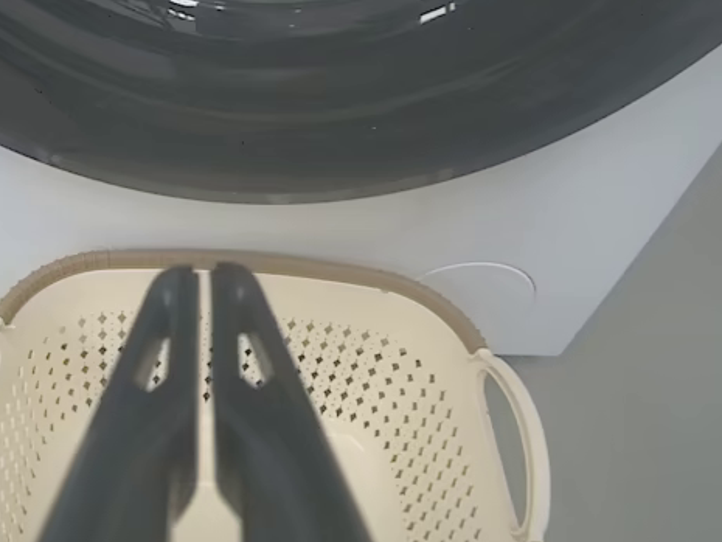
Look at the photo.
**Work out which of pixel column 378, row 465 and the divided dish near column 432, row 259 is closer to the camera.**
I can't spot any divided dish.

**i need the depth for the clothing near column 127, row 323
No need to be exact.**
The camera can't see the clothing from here.

**What's the length of the vector from pixel column 128, row 10 to pixel column 674, row 149? No need to be exact.**
Taking depth into account, pixel column 128, row 10 and pixel column 674, row 149 are 13 inches apart.

**How far into the scene is pixel column 140, row 5, counting from the camera? No need to be exact.**
The distance from the camera to pixel column 140, row 5 is 12 inches.

